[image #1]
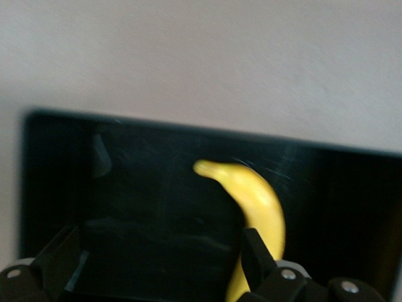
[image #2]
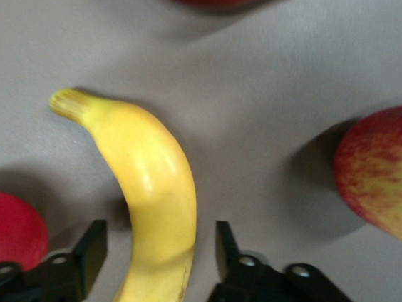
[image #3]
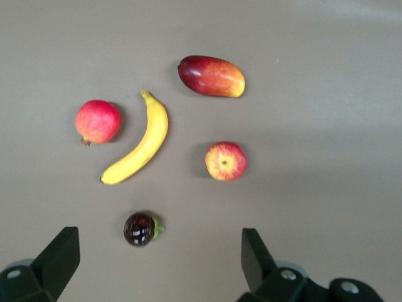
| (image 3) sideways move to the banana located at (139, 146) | 6 cm left |
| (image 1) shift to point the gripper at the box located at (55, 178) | 11 cm left / 1 cm up |
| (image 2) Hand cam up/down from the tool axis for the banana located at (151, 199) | up |
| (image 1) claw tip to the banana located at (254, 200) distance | 15 cm |
